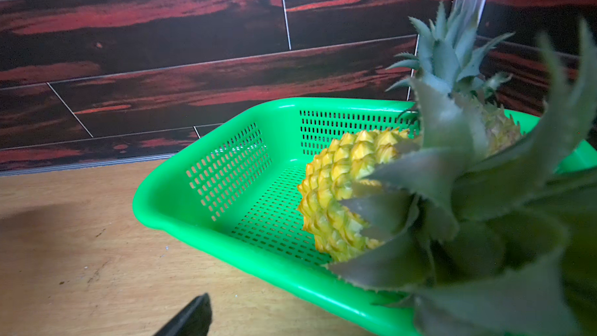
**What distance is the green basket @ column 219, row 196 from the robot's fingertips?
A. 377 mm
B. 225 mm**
B.

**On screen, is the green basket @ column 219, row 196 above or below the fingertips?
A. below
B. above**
B.

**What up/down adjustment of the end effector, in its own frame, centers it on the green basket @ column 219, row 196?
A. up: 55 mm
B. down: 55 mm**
B.

